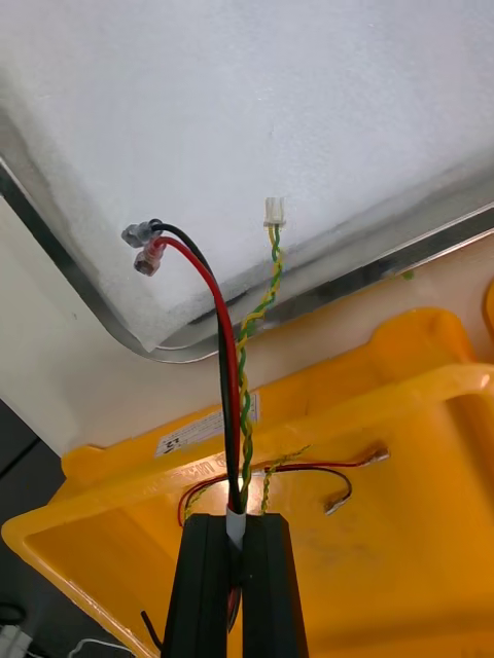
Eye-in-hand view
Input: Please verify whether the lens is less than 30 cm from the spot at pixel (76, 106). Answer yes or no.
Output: Yes.
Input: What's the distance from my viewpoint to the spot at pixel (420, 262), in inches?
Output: About 6.7 in.
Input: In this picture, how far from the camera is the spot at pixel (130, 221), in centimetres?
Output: About 20.3 cm.
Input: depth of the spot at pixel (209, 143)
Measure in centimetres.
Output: About 18.3 cm.
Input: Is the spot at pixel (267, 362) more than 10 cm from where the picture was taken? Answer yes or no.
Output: Yes.
